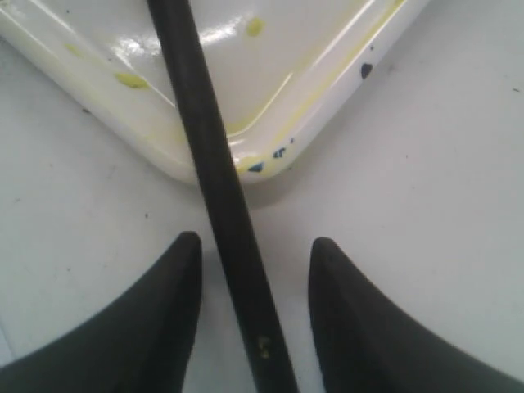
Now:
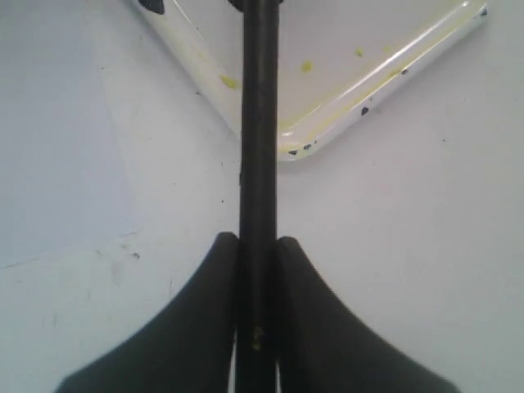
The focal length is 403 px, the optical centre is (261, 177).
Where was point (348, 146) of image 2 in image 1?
[354, 135]
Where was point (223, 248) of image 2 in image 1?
on the gripper
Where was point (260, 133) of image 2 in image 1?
moved
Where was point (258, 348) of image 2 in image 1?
moved
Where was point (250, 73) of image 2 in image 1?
moved
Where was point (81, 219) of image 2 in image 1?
out of view
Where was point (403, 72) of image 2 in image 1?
out of view
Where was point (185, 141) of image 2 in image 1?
[76, 193]
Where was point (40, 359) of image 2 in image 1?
out of view
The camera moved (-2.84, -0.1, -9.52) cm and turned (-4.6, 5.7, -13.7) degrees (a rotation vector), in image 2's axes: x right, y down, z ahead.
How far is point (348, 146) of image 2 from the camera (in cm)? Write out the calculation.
In image 1: (354, 135)
Lens distortion: small
With the camera's turn undone = (354, 135) rotated by (4.6, -5.7, 13.7) degrees = (325, 122)
Shift in y = 122 - 146 = -24 px
Pixels from centre = 122 - 177 = -55 px
Depth = (focal length · move down - pixels from centre · move ahead) / shift = (403 · (-0.1) - (-55) · (-9.52)) / (-24) = (-40.3 - 523.6) / (-24) = -563.9 / (-24) = 23.5 cm
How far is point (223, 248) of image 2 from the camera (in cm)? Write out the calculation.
In image 1: it moves with the camera, so can't triangulate
Depth ≈ 10.3 cm
